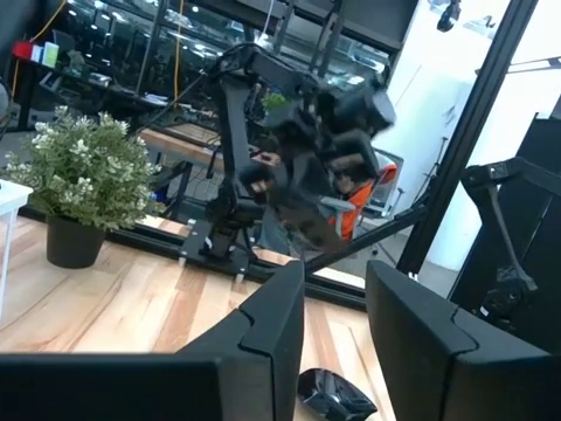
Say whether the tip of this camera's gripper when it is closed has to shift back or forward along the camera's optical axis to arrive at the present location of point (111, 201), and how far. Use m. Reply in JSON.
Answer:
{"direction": "forward", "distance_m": 0.399}

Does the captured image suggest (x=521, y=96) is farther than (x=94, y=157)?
Yes

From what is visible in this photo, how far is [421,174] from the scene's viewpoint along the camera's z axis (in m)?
3.462

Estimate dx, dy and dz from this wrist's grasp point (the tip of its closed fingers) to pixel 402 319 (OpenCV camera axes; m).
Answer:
(0.008, 0.002, -0.033)

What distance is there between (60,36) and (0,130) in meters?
1.066

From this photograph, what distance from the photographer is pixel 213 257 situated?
27.52 inches

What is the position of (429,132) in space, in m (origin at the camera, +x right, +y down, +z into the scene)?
(1.371, -0.714, 3.407)

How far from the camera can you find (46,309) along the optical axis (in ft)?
1.526

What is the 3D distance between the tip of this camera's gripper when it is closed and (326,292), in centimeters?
62.8

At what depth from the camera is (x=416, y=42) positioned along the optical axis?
10.827 ft

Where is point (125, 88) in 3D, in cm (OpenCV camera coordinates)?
(-147.6, -116.8, 371.6)

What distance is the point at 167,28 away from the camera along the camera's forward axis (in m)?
3.637

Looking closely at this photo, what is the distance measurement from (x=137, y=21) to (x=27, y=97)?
1299 millimetres

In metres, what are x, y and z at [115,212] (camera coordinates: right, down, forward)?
(-0.217, 0.002, 0.512)

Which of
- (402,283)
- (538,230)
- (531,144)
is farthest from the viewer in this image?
(531,144)

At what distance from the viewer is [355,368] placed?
0.543 meters

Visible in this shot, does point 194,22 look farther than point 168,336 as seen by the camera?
Yes

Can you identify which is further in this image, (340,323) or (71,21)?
(71,21)

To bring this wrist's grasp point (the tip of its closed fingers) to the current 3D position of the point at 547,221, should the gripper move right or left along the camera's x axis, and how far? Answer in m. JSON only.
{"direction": "right", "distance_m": 1.465}

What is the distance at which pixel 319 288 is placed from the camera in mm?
722

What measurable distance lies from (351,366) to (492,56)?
21.59 inches

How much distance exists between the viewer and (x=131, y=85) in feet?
12.174

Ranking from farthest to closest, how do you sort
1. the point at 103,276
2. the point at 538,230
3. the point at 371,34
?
the point at 371,34 → the point at 538,230 → the point at 103,276

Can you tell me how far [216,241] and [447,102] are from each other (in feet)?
10.804

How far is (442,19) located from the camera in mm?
3225

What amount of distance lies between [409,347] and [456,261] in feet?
11.682

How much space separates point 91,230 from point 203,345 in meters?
0.535
